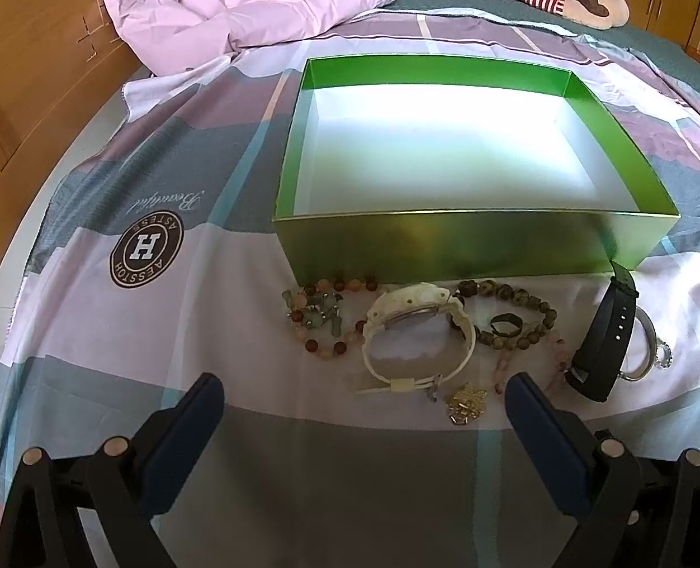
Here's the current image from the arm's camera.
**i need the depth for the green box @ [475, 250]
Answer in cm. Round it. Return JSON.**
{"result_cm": 20}

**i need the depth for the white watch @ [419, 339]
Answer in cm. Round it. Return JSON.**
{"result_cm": 21}

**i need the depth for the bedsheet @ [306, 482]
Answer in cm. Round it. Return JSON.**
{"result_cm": 17}

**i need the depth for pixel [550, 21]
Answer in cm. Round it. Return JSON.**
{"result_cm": 56}

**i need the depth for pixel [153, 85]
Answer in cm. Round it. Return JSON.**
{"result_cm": 37}

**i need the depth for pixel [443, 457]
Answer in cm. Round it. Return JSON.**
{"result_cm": 17}

